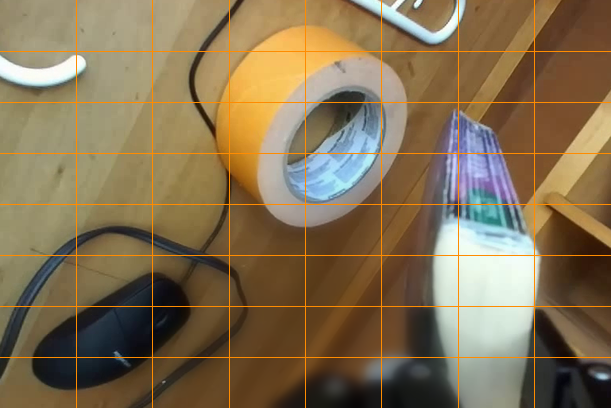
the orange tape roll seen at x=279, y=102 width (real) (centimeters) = 12.4
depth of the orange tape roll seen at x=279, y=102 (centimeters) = 32.2
